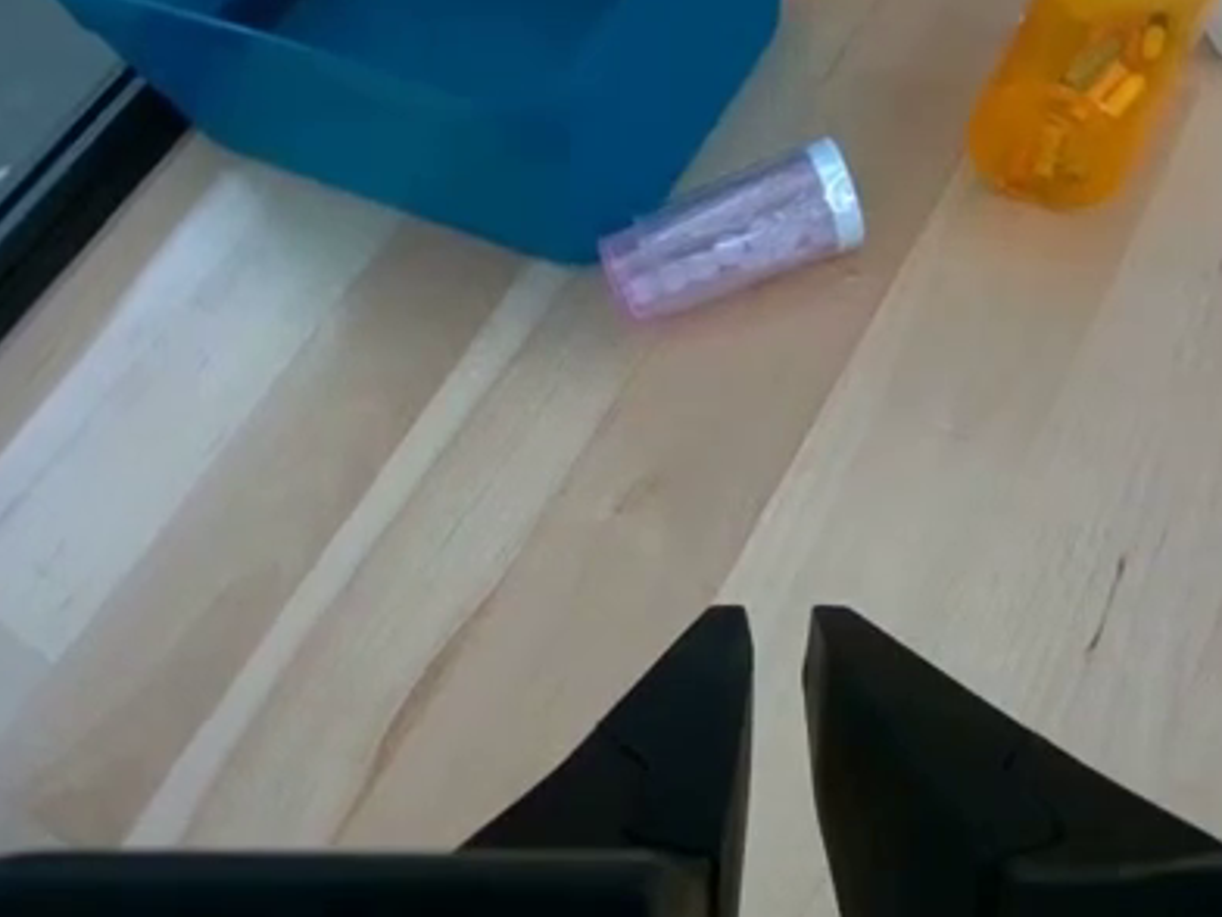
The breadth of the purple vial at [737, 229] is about 1 inch.
